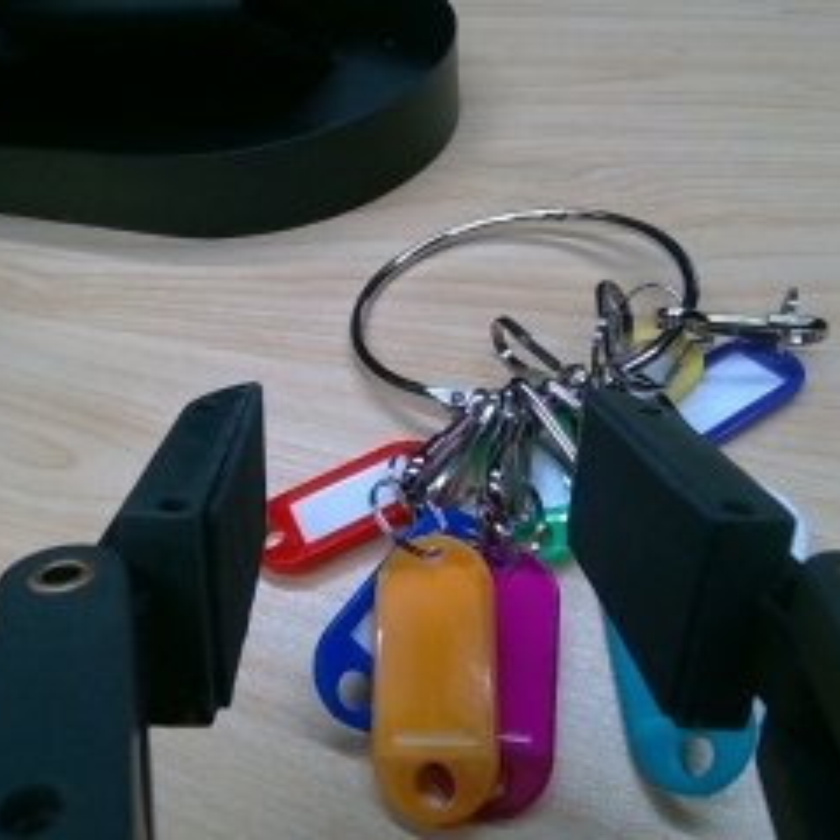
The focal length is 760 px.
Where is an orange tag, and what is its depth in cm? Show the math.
Position in the image: (435, 722)
Opposite edges: (376, 680), (495, 680)
Size in pixels = 495 − 376 = 119 px
Physical size ≈ 2.0 cm
Depth = focal length × physical size ÷ size in pixels = 760 × 2.0 ÷ 119 = 12.8 cm
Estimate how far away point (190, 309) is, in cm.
23.0
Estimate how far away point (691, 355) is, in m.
0.17
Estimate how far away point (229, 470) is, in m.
0.08
